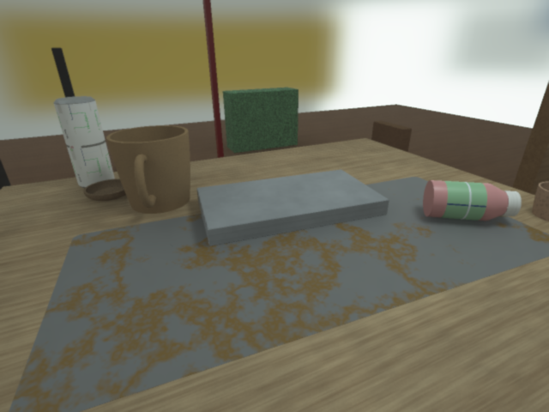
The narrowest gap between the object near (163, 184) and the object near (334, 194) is 1.1cm.
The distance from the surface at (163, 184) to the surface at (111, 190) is 13.8cm.
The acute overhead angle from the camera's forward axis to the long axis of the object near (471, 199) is 78°.
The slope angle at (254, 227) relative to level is 89°.
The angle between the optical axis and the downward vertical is 64°.
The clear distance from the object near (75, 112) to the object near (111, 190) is 0.5cm.
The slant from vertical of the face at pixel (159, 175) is 6°.
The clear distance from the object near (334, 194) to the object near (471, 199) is 4.8cm.
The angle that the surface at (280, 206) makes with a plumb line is 90°.
